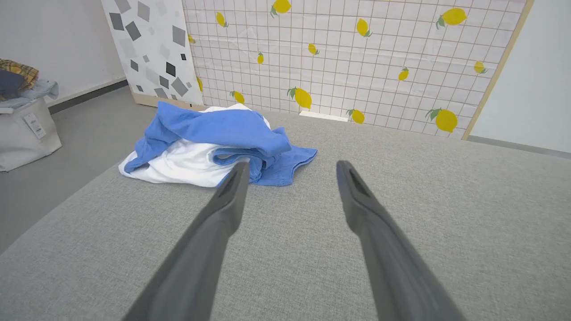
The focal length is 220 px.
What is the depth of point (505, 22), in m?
0.633
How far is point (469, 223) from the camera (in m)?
0.247
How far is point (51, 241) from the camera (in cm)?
24.7
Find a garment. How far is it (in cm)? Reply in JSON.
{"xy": [191, 147], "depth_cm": 29.9}
